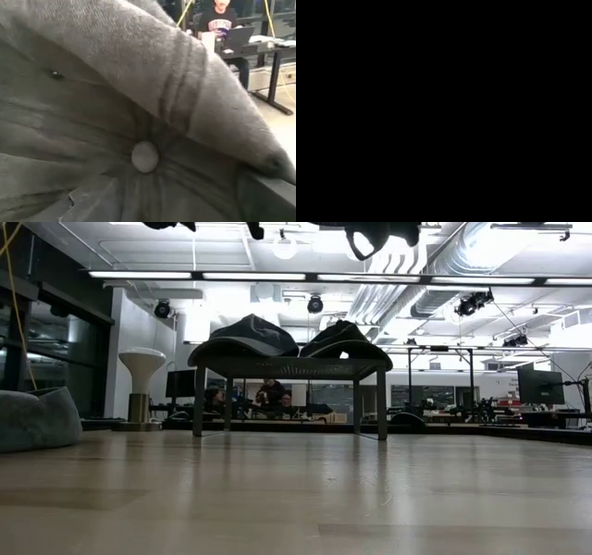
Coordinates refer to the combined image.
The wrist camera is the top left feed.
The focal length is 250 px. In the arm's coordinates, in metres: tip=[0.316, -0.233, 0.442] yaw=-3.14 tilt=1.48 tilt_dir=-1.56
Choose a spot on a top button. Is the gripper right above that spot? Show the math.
Top button: pixel (144, 155)
Spot straight below the gripper: (184, 172)
Offset right in the image ≈ -0.017 m
Offset up in the image ≈ 0.001 m
Image right, in the arm's axes = (cos(yaw), sin(yaw)) = (cos(-3.14), sin(-3.14)) = (-1.000, -0.002)
Image up, in the arm's axes = (-sin(yaw), cos(yaw)) = (0.002, -1.000)
Move = offset right · image right + offset up · image up = -0.017 · (-1.000, -0.002) + 0.001 · (0.002, -1.000) = (0.017, -0.001) m
Goal = tip + move = (0.316, -0.233) + (0.017, -0.001) = (0.333, -0.234) m
Distance to move = √(0.017² + (-0.001)²) = 0.017 m
Lined up (within 0.02 m)? 0.017 < 0.02, so yes
